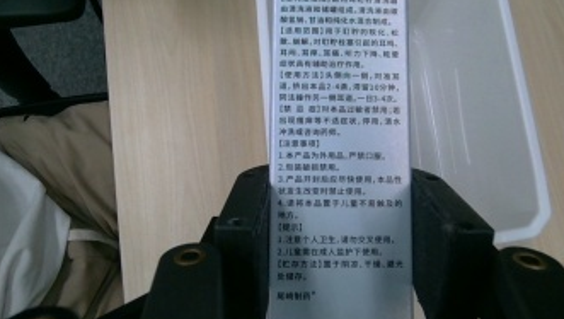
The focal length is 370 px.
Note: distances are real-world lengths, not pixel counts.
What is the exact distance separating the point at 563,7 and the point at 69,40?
3.859 ft

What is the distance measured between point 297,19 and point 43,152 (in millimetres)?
453

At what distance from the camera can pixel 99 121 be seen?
1.528 ft

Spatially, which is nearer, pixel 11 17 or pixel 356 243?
pixel 356 243

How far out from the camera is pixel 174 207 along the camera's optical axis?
1.186 ft

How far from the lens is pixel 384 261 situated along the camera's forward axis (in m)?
0.089

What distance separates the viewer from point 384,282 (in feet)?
0.291

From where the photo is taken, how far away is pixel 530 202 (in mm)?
239

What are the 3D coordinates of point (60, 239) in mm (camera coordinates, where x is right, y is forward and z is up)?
(-246, 419, -90)

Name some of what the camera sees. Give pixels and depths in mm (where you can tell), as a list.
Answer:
- tub (484, 133)
- box (336, 133): 94 mm

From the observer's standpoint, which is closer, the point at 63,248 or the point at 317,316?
the point at 317,316

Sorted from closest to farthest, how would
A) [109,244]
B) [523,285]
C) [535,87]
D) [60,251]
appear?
[523,285] → [535,87] → [60,251] → [109,244]

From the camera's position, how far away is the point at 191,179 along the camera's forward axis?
36.7 cm

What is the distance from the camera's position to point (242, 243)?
7.2 centimetres

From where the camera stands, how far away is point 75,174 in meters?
0.443

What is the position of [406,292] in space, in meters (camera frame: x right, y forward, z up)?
(0.030, 0.088, -0.033)

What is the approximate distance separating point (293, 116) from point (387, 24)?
0.036 m

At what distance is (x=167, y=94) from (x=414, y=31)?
266mm
